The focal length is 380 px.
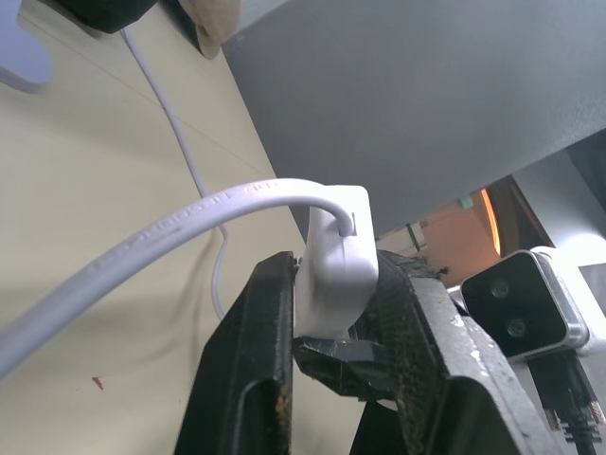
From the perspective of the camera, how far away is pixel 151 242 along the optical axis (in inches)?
2.54

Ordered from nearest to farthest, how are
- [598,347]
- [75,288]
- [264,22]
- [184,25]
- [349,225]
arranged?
[75,288]
[349,225]
[598,347]
[184,25]
[264,22]

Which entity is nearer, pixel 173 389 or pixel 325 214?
pixel 325 214

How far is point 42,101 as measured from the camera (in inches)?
8.28

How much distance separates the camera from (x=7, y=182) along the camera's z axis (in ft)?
0.549

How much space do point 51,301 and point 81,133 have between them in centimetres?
20.8

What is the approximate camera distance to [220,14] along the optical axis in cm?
56.6

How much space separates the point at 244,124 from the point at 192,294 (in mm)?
477

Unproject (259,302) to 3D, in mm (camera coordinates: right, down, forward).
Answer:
(-8, 14, 72)

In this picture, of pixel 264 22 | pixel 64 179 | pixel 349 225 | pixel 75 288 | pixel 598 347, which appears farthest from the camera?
pixel 264 22

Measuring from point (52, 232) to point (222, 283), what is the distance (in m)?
0.147

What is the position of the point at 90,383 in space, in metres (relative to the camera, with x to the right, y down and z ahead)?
(-0.091, 0.066, 0.158)

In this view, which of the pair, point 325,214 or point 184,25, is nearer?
point 325,214

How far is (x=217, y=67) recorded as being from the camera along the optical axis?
2.262 feet

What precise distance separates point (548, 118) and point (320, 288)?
0.950 meters

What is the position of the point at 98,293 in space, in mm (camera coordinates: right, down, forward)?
(-35, 11, 63)

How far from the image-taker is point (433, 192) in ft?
2.874

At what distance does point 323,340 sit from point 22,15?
10.73 inches

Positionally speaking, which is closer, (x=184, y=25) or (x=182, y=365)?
(x=182, y=365)

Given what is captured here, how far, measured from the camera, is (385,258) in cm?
8.6

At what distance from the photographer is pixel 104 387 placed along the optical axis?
163mm

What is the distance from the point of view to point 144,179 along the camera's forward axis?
0.274 m

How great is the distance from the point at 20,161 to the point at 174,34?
1.389 ft
